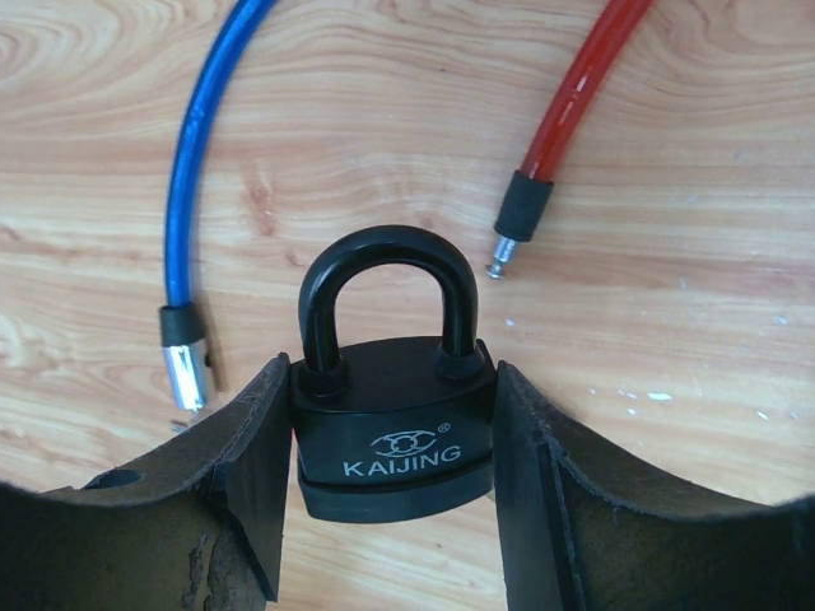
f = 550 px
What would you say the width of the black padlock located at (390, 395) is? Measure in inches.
1.9 in
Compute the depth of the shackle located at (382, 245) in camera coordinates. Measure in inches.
4.5 in
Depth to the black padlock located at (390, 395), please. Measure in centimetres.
12.9 cm
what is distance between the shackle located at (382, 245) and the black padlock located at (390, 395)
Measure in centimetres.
3.6 cm
